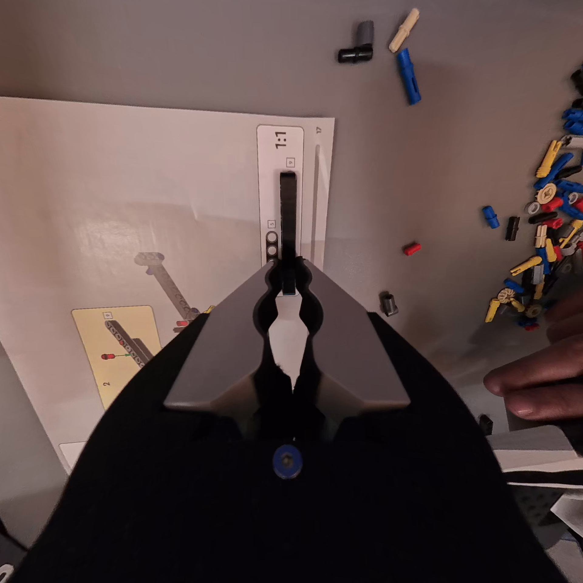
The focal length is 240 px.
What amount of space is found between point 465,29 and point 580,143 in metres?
0.10

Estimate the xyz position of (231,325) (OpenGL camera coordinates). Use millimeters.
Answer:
(-22, -12, -90)

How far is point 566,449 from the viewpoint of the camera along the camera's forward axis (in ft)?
0.41

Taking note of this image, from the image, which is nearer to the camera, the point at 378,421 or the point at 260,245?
the point at 378,421

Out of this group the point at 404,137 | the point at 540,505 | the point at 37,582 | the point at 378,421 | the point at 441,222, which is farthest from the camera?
the point at 540,505

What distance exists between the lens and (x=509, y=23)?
0.13 m

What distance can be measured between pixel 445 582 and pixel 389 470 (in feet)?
0.05

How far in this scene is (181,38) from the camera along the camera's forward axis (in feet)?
0.36

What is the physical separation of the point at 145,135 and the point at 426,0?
15.0cm

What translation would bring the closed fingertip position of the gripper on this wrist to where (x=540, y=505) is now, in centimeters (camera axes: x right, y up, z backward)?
(30.9, -27.9, -15.0)

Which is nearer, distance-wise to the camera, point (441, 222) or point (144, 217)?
point (144, 217)

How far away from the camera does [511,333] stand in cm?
21.3

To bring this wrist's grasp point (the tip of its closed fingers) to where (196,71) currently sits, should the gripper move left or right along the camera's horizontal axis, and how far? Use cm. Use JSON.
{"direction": "left", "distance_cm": 4.5}

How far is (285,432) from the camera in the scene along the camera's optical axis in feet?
0.66

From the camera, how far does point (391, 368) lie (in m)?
0.07

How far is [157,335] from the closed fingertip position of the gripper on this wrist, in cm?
9.7

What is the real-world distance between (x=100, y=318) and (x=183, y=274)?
2.27 inches

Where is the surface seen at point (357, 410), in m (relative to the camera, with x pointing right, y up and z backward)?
(0.017, -0.031, -0.064)

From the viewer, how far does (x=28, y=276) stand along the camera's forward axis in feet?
0.44

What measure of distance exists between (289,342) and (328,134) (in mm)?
130

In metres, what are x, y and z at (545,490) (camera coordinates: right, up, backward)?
(0.301, -0.236, -0.290)

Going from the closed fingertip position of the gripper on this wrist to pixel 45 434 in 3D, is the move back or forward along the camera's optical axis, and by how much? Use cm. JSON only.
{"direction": "forward", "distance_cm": 2.3}

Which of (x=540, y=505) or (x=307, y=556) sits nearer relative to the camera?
(x=307, y=556)

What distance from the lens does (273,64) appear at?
118 mm

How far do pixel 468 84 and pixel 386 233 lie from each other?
3.45 inches

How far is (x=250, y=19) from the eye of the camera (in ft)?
0.36

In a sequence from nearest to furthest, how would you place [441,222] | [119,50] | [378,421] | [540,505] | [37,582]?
[37,582] < [378,421] < [119,50] < [441,222] < [540,505]
